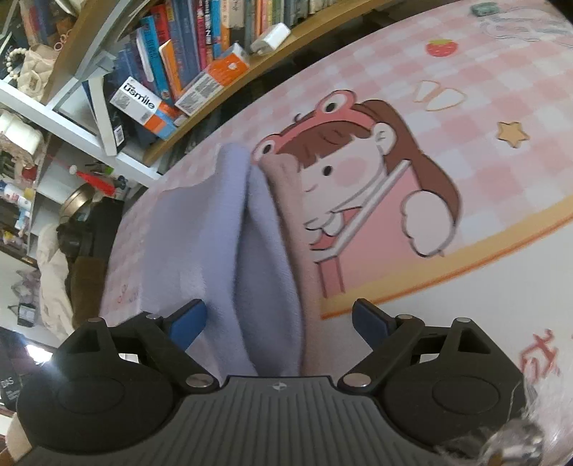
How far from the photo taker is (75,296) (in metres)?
0.500

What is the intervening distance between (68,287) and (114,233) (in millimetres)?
209

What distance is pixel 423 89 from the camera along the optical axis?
0.184 metres

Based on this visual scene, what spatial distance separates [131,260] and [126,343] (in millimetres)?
444

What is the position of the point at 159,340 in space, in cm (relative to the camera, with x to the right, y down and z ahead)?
(-3.6, 3.1, 7.3)

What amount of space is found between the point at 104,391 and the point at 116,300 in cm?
48.6

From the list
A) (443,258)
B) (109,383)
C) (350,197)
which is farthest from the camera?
(350,197)

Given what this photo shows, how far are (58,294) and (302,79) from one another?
0.774m

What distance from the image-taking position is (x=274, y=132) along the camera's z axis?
302mm

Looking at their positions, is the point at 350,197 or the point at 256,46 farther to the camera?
the point at 256,46

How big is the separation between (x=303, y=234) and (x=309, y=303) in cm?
5.5

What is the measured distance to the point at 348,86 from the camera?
24.9 cm

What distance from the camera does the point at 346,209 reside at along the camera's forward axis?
0.635 feet

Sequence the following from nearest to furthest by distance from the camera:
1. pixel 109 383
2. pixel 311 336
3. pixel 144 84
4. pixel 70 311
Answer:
pixel 109 383 < pixel 311 336 < pixel 144 84 < pixel 70 311

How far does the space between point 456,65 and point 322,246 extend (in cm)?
21.6

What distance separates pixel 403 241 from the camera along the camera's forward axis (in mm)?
155

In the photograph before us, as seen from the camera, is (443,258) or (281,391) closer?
(281,391)

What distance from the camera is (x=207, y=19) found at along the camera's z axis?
313 mm

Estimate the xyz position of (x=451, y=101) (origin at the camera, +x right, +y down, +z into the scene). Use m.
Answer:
(0.142, -0.112, 0.162)

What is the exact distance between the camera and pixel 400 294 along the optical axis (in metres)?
0.144

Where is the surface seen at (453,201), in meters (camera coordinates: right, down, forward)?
(0.111, -0.023, 0.140)

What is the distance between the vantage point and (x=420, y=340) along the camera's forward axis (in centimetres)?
7.6

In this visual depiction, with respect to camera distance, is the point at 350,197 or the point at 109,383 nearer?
the point at 109,383
